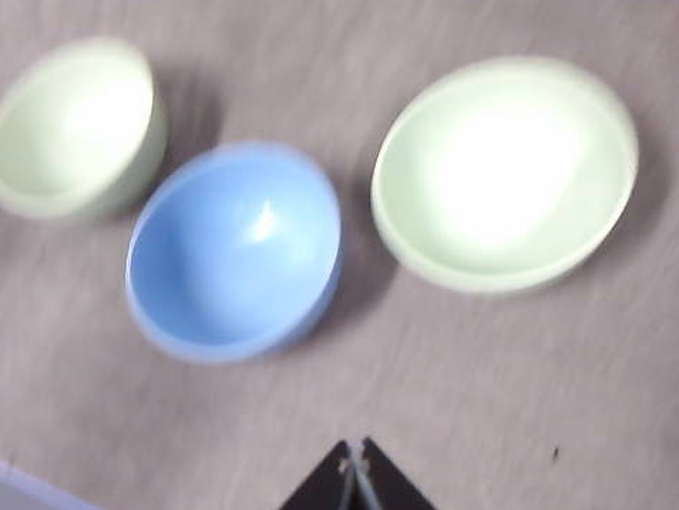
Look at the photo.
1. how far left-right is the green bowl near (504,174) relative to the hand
Right: 93mm
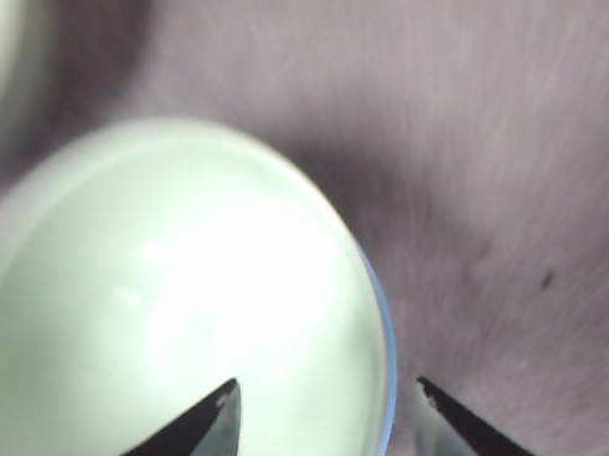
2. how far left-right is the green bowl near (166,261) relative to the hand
Left: 59mm
